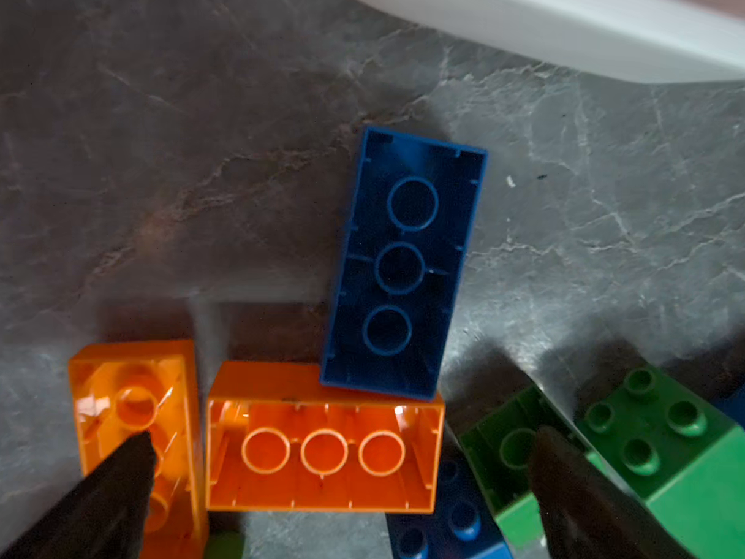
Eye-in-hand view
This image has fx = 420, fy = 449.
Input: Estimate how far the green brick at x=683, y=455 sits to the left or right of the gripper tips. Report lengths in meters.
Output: right 0.094 meters
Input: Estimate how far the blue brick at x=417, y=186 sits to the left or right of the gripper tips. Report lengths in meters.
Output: right 0.021 meters
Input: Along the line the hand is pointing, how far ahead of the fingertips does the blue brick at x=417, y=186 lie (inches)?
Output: 1.6 inches
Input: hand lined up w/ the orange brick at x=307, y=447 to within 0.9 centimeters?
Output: no
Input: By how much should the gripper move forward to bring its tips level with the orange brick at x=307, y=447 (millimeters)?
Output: 17 millimeters
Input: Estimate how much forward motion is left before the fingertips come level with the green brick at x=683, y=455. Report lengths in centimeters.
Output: 1.1 centimeters
